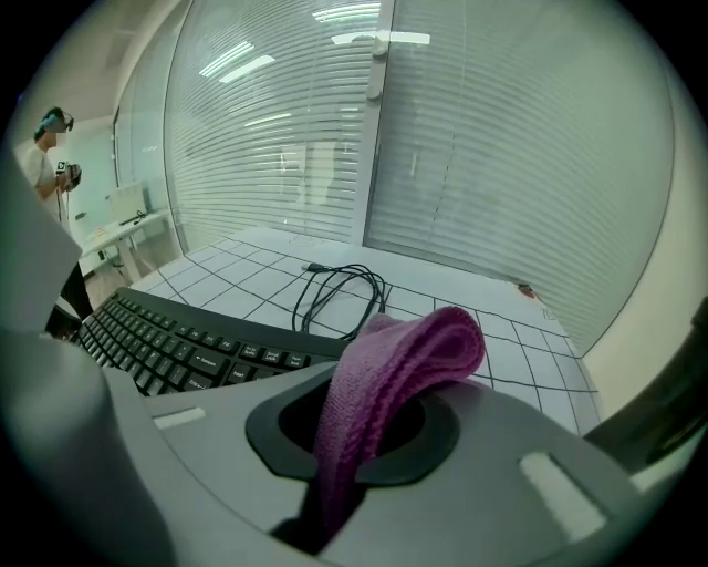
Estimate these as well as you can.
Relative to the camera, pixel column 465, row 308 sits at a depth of 232mm.
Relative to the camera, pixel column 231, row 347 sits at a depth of 116mm.
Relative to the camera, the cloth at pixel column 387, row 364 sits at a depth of 63mm.
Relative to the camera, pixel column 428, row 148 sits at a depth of 286mm.
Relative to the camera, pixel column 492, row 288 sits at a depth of 296mm.
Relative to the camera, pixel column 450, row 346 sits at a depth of 79mm.
